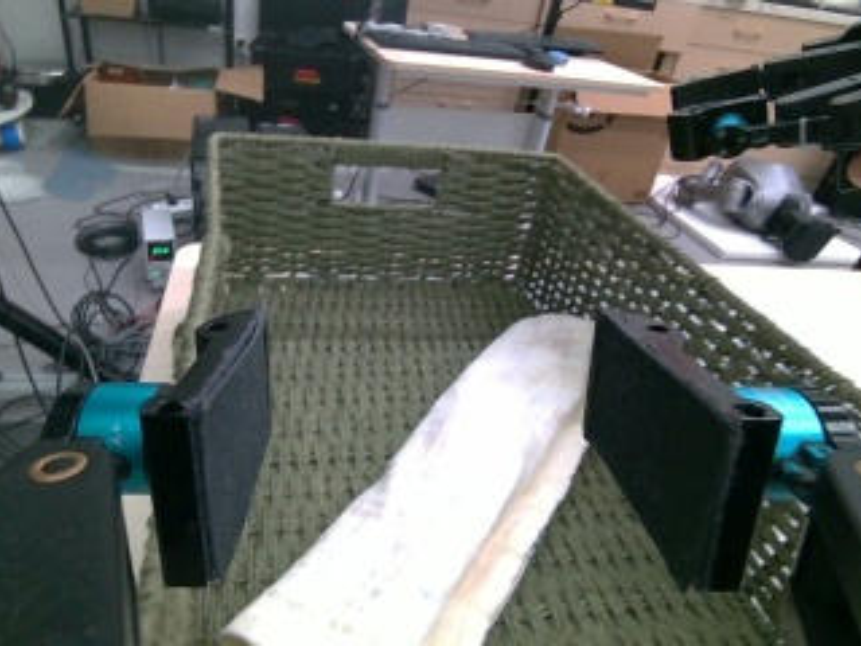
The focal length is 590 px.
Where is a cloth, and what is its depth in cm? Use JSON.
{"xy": [464, 472], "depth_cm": 28.5}
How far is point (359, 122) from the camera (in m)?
2.665
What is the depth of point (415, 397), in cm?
37.0
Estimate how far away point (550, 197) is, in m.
0.449
